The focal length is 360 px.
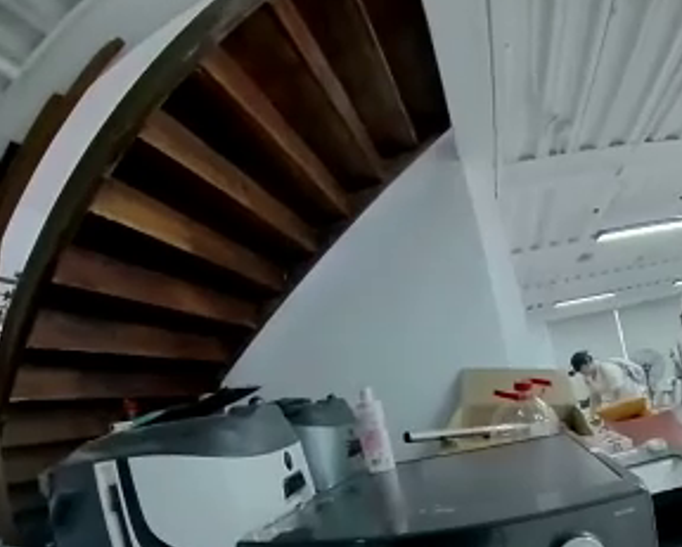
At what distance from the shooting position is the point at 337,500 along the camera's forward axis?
59.1cm

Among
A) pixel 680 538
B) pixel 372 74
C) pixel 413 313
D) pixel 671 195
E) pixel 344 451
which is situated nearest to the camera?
pixel 680 538

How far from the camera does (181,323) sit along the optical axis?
1937mm

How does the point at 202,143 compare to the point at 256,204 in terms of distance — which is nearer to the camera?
the point at 202,143

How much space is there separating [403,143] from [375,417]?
1.637m

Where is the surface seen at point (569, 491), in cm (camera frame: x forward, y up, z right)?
(32.7, -26.5, 28.0)

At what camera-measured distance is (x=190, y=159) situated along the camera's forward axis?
1336 mm

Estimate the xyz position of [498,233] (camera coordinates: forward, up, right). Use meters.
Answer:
(2.397, 0.322, 1.072)

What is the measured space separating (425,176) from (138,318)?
1.673 meters

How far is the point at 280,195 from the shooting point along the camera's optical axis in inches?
73.83

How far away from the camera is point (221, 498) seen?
0.678 m

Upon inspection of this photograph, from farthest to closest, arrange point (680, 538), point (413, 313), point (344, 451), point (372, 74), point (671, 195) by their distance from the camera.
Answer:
point (671, 195) → point (413, 313) → point (372, 74) → point (344, 451) → point (680, 538)

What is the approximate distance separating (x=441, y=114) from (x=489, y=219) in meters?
0.704

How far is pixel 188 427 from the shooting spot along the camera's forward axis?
77.6 cm

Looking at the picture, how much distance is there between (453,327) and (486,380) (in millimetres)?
350

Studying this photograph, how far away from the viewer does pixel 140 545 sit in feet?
2.066

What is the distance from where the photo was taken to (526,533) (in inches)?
11.24

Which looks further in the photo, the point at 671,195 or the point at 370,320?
the point at 671,195

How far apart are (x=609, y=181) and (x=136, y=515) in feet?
12.166

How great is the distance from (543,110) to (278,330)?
210.8 cm

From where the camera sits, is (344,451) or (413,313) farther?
(413,313)

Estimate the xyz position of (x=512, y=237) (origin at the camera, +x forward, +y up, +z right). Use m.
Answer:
(3.749, 0.468, 1.853)

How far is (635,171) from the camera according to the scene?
8.166ft
